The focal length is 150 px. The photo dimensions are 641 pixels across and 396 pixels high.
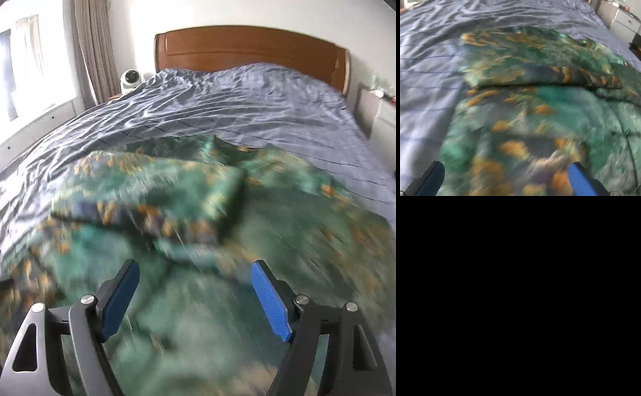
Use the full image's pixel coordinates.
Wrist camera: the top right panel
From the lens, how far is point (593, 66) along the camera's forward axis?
29.1 centimetres

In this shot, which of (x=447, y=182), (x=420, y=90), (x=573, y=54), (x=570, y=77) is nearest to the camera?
(x=447, y=182)

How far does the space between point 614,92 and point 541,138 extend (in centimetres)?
20.7

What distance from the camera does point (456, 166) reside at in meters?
0.123

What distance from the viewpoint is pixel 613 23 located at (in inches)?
51.89

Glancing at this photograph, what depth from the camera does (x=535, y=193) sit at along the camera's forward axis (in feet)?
0.399

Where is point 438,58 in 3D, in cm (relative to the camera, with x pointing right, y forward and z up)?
(-16.7, 27.4, 8.9)

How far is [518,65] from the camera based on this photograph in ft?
0.764

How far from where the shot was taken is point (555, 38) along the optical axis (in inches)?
15.37

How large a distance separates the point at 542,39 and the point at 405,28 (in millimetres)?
484

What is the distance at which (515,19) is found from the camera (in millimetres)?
501

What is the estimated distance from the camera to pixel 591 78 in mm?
255

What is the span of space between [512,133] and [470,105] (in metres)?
0.063

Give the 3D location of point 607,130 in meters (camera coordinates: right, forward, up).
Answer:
(0.129, 0.193, -0.043)

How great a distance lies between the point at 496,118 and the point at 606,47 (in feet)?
1.582

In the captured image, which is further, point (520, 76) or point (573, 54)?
point (573, 54)

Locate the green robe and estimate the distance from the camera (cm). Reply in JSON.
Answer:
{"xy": [555, 115], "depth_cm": 19.2}

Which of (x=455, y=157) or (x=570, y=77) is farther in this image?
(x=570, y=77)
